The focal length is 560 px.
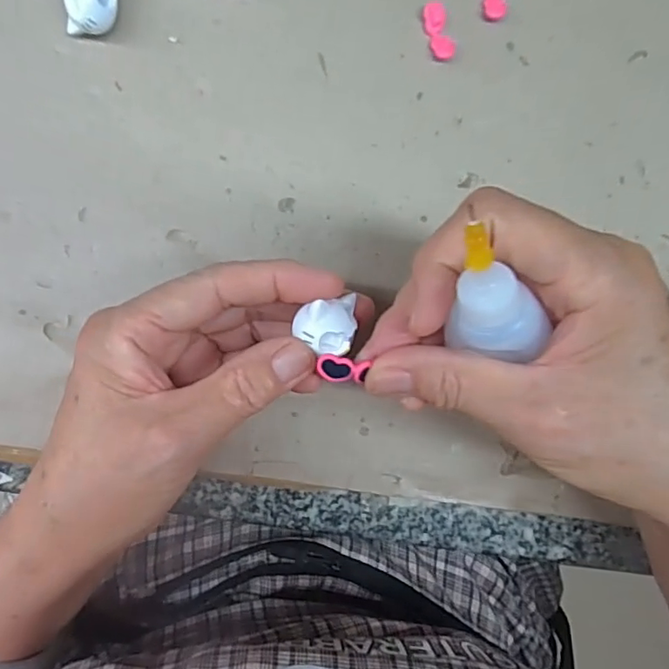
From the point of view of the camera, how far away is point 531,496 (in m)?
0.28

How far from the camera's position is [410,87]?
25.6 cm

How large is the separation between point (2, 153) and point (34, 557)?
6.80 inches

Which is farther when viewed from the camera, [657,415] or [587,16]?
[587,16]

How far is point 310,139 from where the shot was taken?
0.825ft

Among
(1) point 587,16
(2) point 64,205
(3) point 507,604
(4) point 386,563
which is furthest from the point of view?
(3) point 507,604

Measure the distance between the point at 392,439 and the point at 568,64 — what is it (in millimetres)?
186

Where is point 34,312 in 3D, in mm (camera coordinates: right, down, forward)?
(-134, -10, 239)

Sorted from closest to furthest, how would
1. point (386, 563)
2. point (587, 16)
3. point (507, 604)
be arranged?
point (587, 16) < point (386, 563) < point (507, 604)

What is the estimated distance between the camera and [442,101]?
0.26 metres

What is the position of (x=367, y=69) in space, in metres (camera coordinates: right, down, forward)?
(0.013, -0.115, 0.254)

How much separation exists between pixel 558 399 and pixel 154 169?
18.7 centimetres

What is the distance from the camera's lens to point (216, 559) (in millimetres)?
292

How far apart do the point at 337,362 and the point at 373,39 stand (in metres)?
0.15

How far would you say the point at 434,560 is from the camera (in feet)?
1.10

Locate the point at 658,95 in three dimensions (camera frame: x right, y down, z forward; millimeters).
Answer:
(147, -108, 277)

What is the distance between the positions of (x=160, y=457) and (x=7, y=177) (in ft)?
0.51

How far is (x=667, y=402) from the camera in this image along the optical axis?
0.17 m

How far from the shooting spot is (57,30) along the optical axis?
240 mm

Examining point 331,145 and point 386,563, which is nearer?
point 331,145

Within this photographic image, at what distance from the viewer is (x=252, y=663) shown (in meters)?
0.20

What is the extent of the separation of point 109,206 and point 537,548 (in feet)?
0.86

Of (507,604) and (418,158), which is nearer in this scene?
(418,158)
